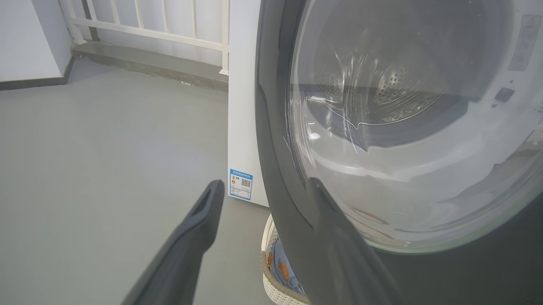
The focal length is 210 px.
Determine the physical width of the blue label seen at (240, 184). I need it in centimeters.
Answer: 6.4
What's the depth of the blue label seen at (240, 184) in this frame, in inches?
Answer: 23.2
